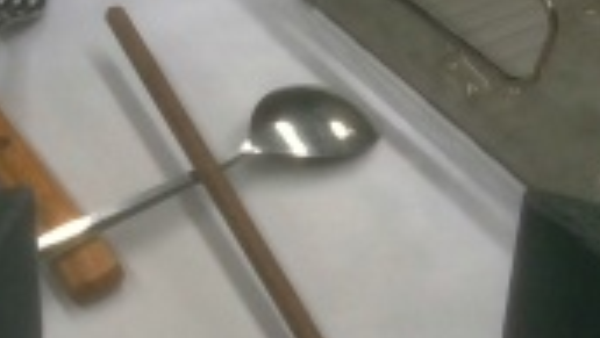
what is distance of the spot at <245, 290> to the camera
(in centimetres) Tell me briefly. Roughly 21 centimetres.
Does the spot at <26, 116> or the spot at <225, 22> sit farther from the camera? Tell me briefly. That's the spot at <225, 22>.
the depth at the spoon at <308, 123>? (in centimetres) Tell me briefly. The depth is 26 centimetres.
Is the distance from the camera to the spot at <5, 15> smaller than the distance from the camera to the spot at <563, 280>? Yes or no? no
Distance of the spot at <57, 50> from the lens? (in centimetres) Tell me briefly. 27 centimetres.
